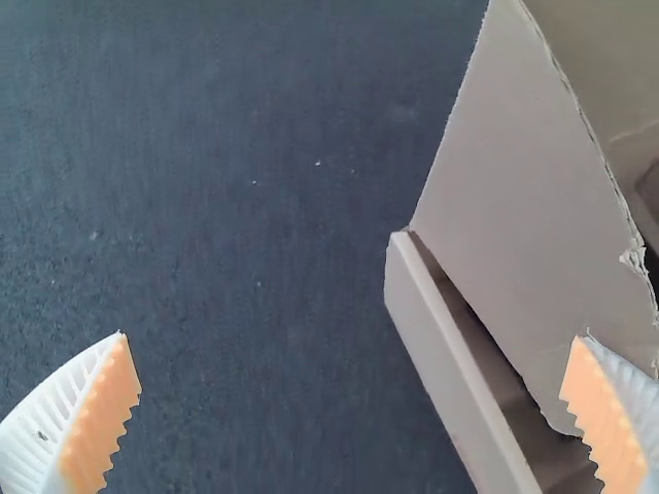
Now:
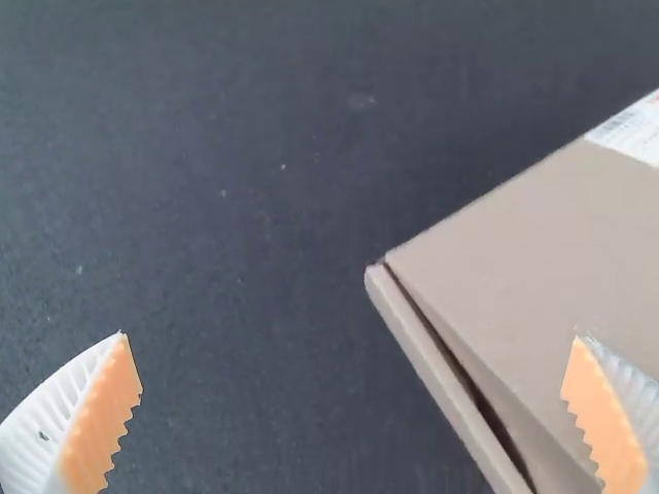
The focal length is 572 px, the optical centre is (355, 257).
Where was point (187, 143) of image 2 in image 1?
[226, 137]
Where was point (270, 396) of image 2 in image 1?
[274, 403]
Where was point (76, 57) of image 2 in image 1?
[123, 35]
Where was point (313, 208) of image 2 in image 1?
[344, 220]
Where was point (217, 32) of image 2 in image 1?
[270, 33]
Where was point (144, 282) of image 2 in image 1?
[162, 269]
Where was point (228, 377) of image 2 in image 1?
[234, 377]
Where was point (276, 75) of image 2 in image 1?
[323, 84]
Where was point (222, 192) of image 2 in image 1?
[255, 192]
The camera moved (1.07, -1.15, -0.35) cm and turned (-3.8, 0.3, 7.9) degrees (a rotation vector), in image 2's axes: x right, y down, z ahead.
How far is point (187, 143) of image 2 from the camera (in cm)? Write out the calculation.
In image 1: (226, 137)
Lens distortion: too large to triangulate
Depth: about 29.4 cm
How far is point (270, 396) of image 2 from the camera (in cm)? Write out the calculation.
In image 1: (274, 403)
Lens distortion: small
Without the rotation = (274, 403) rotated by (3.8, -0.3, -7.9) degrees = (290, 373)
Parallax in y = 373 - 396 = -23 px
Pixels from centre = 373 - 257 = 116 px
Depth = (focal length * move down - pixels from centre * move ahead) / parallax = (572 * (-1.15) - 116 * (-0.35)) / (-23) = (-657.8 - (-40.6)) / (-23) = -617.2 / (-23) = 26.8 cm
